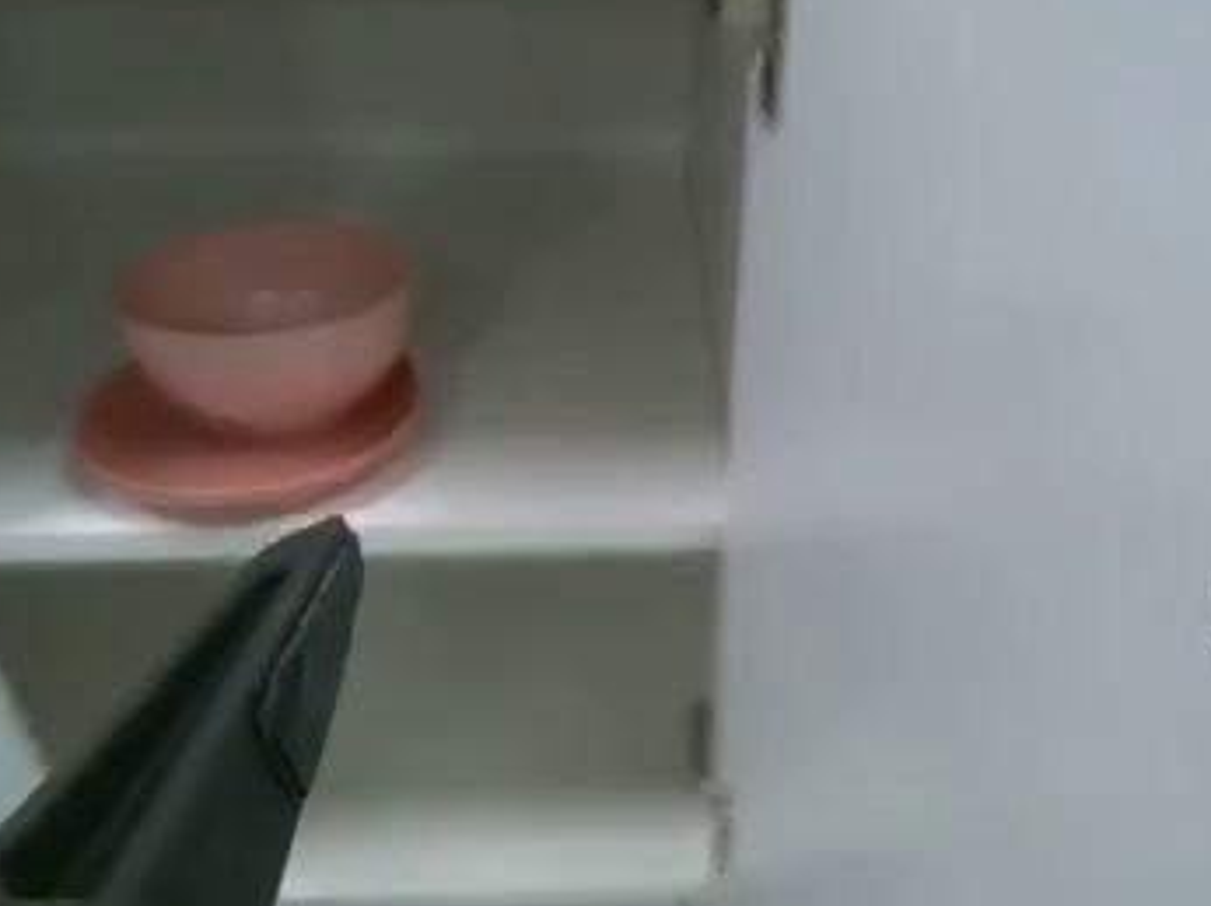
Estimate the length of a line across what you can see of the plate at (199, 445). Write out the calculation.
True size ~ 15.6 cm
Endpoints: (78, 447), (407, 443)
Size in pixels = sqrt((407 - 78)**2 + (447 - 443)**2) = 329 px
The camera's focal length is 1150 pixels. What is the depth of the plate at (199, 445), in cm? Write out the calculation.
Depth = focal length * true size / size in pixels = 1150 * 15.6 / 329 = 54.5 cm
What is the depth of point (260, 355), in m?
0.509
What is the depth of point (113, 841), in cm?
8.3
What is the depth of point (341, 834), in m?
0.728
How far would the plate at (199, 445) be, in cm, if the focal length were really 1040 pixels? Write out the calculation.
Depth = focal length * true size / size in pixels = 1040 * 15.6 / 329 = 49.3 cm
